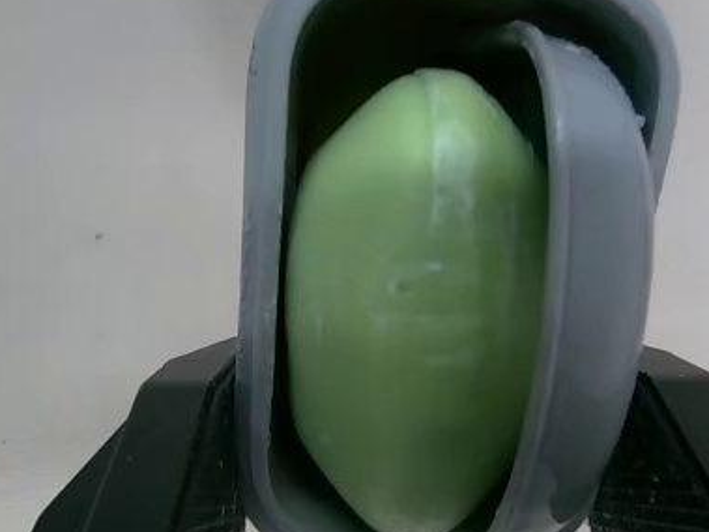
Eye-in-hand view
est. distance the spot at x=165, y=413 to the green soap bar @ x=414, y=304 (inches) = 1
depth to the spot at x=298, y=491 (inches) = 3
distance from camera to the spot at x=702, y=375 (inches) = 3
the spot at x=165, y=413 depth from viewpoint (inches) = 3
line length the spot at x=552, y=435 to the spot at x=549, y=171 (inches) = 1
